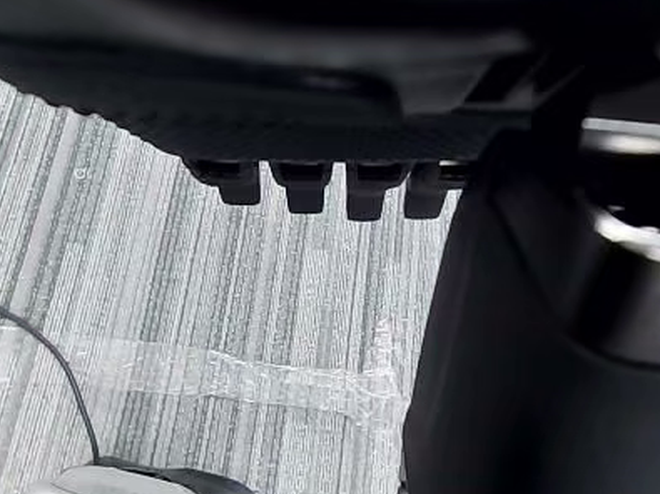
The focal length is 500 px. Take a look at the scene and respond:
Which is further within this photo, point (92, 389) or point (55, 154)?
point (55, 154)

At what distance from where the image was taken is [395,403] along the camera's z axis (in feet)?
1.99

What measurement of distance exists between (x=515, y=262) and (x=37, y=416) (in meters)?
0.62

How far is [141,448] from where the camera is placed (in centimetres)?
54.1

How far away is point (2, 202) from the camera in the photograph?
60.0cm

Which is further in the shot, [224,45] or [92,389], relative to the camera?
[92,389]

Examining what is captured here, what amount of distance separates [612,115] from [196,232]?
61.7 centimetres

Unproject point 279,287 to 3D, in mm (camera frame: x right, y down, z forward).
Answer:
(-63, 52, 626)

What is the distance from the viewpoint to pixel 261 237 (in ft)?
2.11

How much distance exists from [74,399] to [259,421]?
20.4 centimetres

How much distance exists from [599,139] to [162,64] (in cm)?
3.9

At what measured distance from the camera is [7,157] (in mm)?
619

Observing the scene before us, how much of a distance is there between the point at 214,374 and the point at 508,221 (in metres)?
0.57

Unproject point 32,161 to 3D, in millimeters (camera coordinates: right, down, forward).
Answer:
(-362, -104, 622)

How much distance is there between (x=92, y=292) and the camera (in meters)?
0.58

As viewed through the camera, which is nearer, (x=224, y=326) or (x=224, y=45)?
(x=224, y=45)

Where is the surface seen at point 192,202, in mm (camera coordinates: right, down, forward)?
(-174, -56, 641)

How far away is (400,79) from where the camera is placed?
47mm

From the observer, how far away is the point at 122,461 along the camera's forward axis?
0.53 metres

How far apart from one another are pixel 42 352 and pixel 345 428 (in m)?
0.35

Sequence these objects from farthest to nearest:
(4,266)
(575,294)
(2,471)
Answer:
(4,266) → (2,471) → (575,294)

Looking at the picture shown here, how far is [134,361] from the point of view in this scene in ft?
1.86

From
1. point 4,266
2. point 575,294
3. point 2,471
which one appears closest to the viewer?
point 575,294
